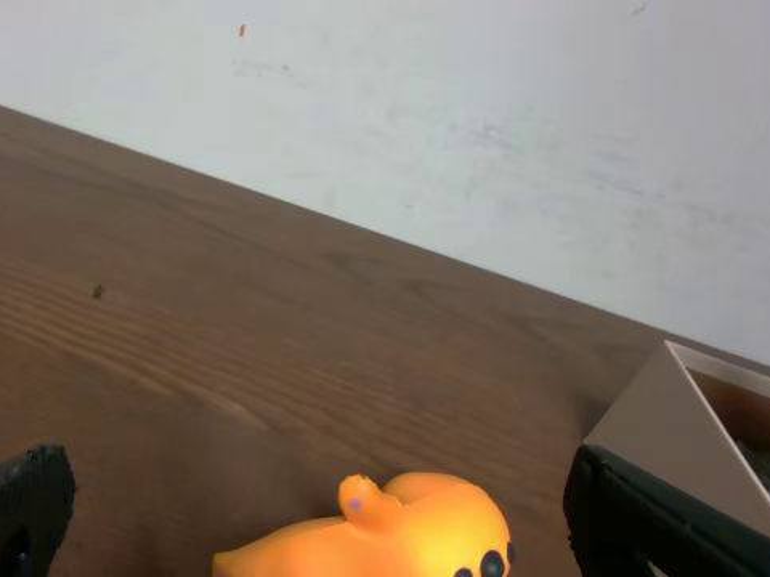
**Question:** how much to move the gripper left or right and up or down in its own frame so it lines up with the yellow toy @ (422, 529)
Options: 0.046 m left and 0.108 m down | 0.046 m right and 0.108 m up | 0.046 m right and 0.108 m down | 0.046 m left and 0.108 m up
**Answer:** 0.046 m right and 0.108 m down

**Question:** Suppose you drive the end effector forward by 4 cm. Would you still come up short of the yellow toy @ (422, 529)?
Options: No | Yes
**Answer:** Yes

